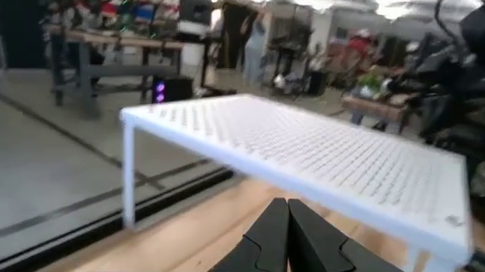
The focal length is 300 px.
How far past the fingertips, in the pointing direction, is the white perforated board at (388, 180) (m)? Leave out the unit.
0.134
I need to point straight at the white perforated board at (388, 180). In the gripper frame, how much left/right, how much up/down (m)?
0.093 right, 0.043 down
